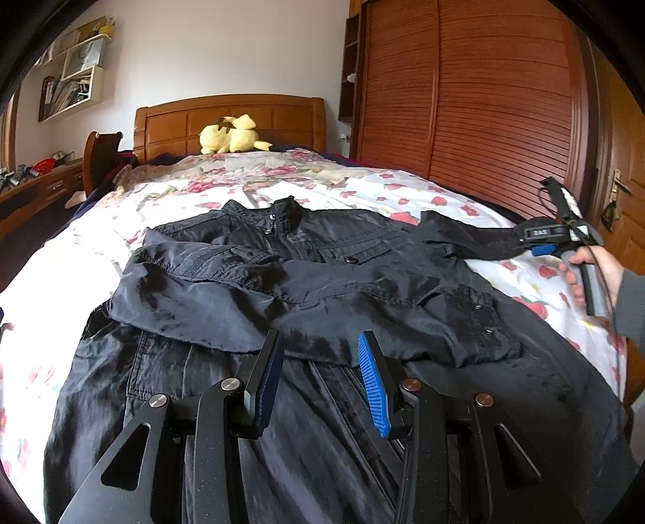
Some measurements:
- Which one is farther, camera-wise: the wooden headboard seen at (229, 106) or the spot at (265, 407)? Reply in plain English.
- The farther one is the wooden headboard seen at (229, 106).
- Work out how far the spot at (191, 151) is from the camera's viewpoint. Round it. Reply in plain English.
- It's 131cm away.
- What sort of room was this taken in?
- A bedroom
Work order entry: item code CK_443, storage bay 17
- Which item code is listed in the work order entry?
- CK_443
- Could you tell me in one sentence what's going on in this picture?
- A dark jacket is laid out on a bed with a floral cover while black grippers reach in from the bottom edge and a hand holds another gripper device at the right.
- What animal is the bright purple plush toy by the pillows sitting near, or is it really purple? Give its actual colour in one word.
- Yellow
